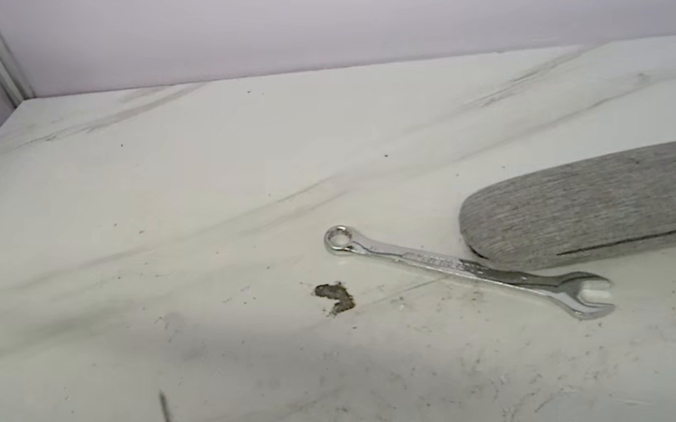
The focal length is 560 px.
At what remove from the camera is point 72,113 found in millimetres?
669

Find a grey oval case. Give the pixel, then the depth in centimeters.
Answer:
(612, 208), 37.0 centimeters

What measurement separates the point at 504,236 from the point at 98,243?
0.337 m

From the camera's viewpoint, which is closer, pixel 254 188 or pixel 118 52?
pixel 254 188

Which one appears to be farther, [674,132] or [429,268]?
[674,132]

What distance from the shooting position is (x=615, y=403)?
0.329 meters

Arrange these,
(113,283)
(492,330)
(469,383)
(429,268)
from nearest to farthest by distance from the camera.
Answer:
(469,383) < (492,330) < (429,268) < (113,283)

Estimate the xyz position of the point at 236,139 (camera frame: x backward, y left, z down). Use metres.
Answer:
(-0.553, 0.105, -0.067)

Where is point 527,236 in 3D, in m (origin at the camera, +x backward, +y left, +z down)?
(-0.371, -0.106, 0.015)

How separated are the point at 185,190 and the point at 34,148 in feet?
0.863

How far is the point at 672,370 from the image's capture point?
338 millimetres

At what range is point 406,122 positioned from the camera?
519mm

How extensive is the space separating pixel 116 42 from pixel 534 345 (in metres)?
0.570

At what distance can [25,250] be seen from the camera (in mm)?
500

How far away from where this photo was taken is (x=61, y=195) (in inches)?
21.62

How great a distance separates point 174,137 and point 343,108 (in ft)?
0.590

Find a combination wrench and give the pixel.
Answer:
[468,269]

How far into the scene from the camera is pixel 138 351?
395 millimetres

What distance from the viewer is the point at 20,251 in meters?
0.501
